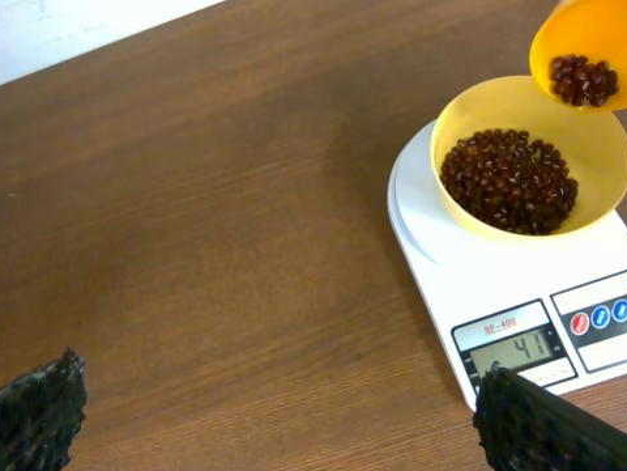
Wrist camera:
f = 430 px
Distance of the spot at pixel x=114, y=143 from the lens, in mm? Maybe 432mm.
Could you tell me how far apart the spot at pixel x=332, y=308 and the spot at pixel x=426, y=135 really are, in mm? Somewhere around 158mm.
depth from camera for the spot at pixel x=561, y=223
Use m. 0.298m or so.
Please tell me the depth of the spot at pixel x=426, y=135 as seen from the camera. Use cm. I'd estimate 34.6cm.
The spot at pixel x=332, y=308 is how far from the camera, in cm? Depth: 34.4cm.
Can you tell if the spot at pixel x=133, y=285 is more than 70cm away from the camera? no
